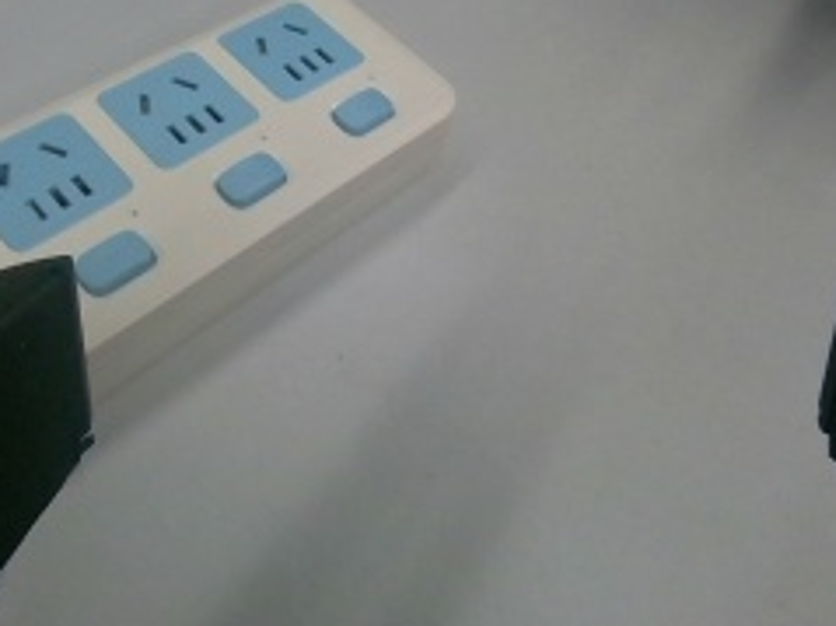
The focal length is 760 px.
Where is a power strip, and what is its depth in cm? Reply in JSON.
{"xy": [201, 166], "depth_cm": 20.7}
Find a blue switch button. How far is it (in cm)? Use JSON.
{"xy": [365, 110], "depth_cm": 22.5}
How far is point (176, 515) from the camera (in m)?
0.184
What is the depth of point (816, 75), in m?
0.320
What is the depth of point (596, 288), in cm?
24.0
